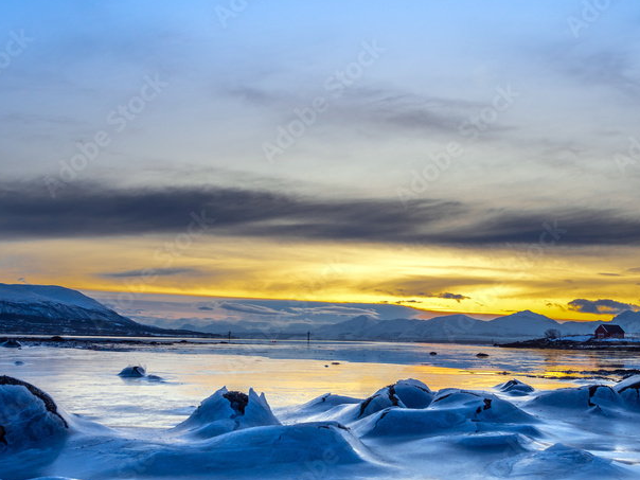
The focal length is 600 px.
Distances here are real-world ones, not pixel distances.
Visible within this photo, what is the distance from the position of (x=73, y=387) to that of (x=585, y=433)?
11351mm

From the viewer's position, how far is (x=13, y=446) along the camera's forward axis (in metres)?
7.19

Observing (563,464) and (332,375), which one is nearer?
(563,464)

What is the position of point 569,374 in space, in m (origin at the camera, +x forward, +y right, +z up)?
(21.32, 9.28, -5.02)

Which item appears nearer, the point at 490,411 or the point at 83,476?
the point at 83,476

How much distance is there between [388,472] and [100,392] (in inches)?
358

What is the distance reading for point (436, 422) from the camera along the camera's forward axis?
8296 mm

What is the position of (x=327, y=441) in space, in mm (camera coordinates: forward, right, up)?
(6438, 95, -2182)

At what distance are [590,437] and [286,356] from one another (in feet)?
88.6

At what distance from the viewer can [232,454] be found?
6269mm

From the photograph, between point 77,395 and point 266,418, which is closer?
point 266,418

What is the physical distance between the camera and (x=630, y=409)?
33.9ft

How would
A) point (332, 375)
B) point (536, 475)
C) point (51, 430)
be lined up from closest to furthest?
point (536, 475) < point (51, 430) < point (332, 375)

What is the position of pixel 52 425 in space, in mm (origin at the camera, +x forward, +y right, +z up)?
(7450, -3150, -2220)

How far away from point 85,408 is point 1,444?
3.77m

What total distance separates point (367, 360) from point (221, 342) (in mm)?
47420

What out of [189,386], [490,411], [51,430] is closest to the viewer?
[51,430]

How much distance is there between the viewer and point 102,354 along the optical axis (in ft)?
107

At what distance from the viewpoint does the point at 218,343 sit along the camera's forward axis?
223 ft

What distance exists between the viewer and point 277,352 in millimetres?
41343

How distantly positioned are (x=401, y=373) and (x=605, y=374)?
765cm

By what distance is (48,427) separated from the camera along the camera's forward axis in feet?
24.4

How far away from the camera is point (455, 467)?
6.26 m
